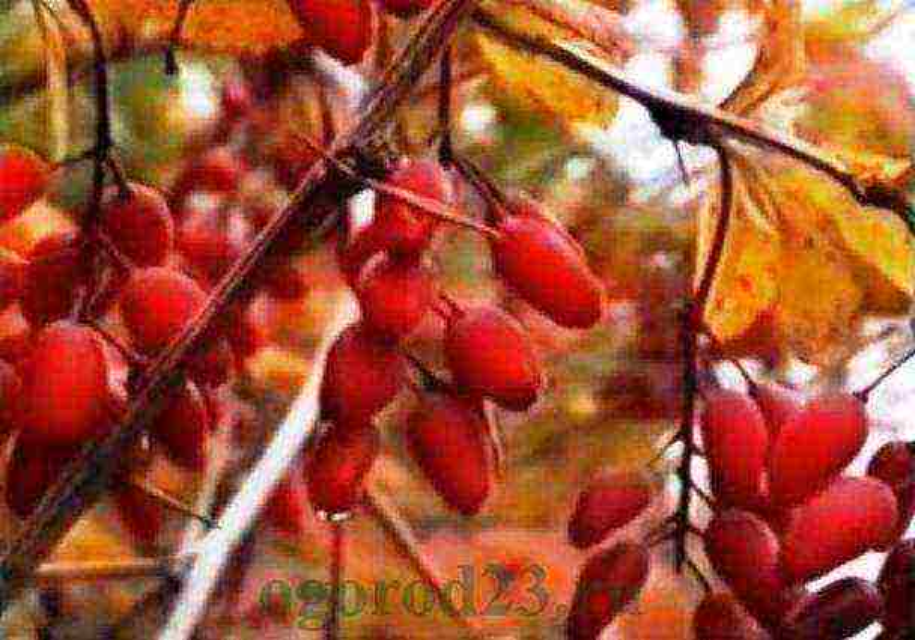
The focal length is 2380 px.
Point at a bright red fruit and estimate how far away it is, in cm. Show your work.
Location: (547, 267)
Edges: (504, 217), (593, 324)
Size in pixels = sqrt((593 - 504)^2 + (324 - 217)^2) = 139 px
True size: about 1.0 cm
Distance from the camera = focal length * true size / size in pixels = 2380 * 1.0 / 139 = 17.1 cm
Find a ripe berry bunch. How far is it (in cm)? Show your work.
Location: (465, 336)
Edges: (342, 511), (513, 195)
Size in pixels = sqrt((513 - 342)^2 + (511 - 195)^2) = 359 px
True size: about 2.6 cm
Distance from the camera = focal length * true size / size in pixels = 2380 * 2.6 / 359 = 17.2 cm
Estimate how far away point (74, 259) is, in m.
0.171
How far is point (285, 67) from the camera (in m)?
0.200
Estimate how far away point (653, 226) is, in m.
0.211
